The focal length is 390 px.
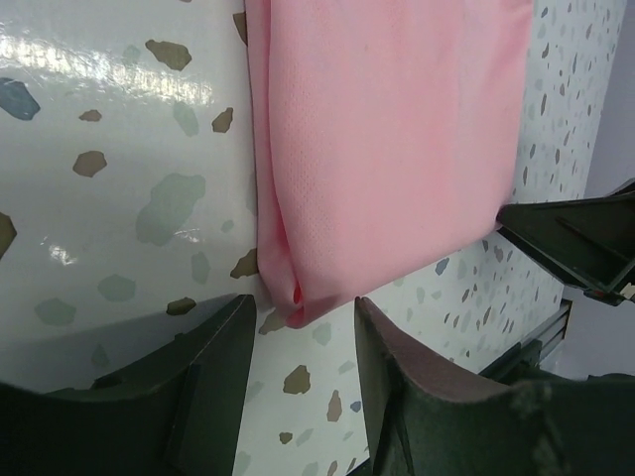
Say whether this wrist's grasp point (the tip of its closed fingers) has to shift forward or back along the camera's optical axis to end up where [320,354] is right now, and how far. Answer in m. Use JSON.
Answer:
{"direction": "forward", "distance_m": 0.045}

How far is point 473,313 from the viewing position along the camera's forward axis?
0.341 meters

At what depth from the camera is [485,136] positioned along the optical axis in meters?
0.245

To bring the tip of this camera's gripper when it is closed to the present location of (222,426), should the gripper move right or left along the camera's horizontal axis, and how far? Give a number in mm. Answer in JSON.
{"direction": "left", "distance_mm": 18}

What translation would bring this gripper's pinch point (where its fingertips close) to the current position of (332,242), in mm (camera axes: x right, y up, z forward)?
(12, 24, 1)

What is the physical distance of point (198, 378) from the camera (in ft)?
0.258

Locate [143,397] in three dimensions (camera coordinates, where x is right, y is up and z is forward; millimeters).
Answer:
(-27, -24, 58)

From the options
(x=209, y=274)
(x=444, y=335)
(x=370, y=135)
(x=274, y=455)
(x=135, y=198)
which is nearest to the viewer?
(x=135, y=198)

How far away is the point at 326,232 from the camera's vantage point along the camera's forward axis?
0.480 feet

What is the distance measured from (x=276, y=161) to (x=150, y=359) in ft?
0.244

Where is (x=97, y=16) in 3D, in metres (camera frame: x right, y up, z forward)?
(-0.058, 0.058, 0.098)

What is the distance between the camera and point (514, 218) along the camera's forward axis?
0.881 feet

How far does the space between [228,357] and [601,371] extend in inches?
29.71

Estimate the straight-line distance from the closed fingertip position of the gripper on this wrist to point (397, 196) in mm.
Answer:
69

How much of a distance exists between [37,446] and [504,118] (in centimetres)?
28.9

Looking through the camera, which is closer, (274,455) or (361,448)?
(274,455)

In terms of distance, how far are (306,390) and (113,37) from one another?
6.38 inches

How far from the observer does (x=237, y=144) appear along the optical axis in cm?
13.5

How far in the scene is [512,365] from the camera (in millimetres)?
434

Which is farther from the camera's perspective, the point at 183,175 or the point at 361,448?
the point at 361,448

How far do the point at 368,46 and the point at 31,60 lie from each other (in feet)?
0.368

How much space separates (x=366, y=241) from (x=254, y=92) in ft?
0.243

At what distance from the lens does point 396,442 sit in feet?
0.227

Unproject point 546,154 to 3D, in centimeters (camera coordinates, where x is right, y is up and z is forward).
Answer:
(23.6, 9.2, 40.7)

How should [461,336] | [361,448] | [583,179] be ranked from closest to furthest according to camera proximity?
1. [361,448]
2. [461,336]
3. [583,179]

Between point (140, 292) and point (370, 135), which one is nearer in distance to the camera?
point (140, 292)

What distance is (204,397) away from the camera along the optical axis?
0.274 feet
